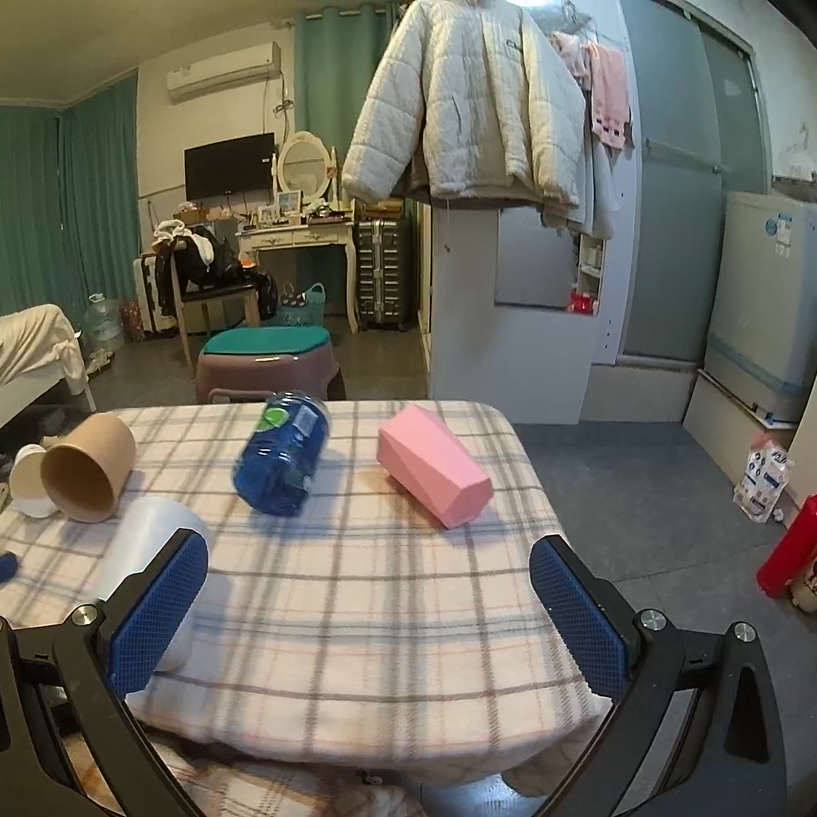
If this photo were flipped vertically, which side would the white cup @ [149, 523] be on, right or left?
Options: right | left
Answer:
left
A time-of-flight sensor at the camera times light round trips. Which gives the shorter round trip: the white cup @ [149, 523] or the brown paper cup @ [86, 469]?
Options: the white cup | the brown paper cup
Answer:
the white cup
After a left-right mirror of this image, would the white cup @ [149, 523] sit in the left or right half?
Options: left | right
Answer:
right
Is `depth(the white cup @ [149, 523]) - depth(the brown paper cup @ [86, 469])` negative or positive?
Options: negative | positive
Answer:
negative
